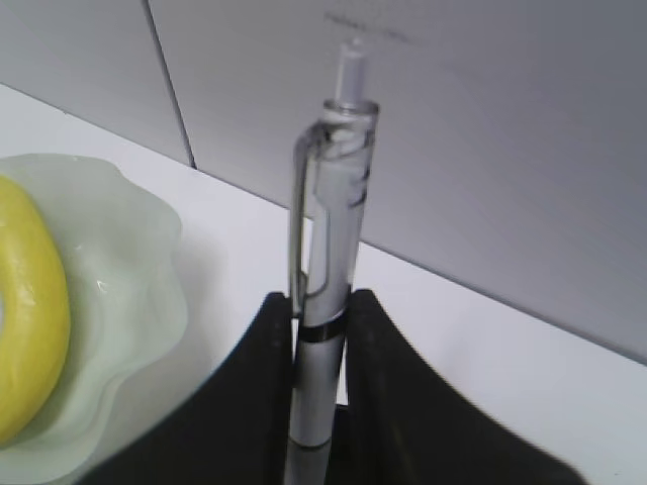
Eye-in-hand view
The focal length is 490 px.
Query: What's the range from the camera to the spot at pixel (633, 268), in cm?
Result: Roughly 25.1 centimeters.
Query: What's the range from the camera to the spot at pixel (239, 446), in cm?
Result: Roughly 6.2 centimeters.
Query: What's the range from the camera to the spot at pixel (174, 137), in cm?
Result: Roughly 39.3 centimeters.
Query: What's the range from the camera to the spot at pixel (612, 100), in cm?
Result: Roughly 19.8 centimeters.
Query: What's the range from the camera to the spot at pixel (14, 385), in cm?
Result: Roughly 26.2 centimeters.
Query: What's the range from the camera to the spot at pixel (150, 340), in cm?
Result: Roughly 29.3 centimeters.
